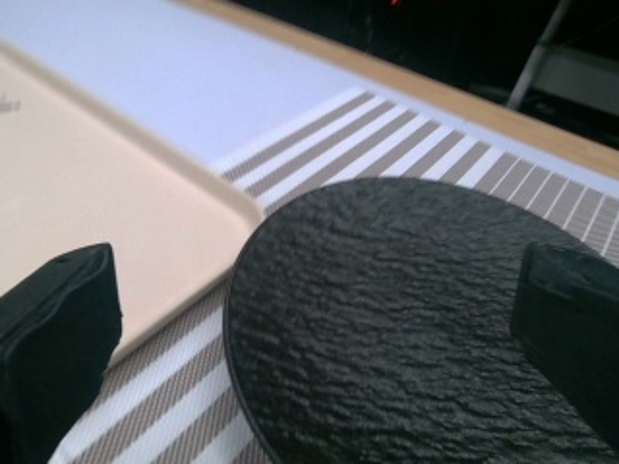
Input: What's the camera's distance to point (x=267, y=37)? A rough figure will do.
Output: Estimated at 49cm.
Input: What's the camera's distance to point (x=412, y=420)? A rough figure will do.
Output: Estimated at 17cm.
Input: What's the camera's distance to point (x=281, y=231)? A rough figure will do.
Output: Estimated at 23cm.
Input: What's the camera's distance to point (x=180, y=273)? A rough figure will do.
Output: Estimated at 22cm.
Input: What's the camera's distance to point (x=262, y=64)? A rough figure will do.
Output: Estimated at 43cm.
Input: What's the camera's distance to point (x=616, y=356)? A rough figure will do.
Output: Estimated at 7cm.
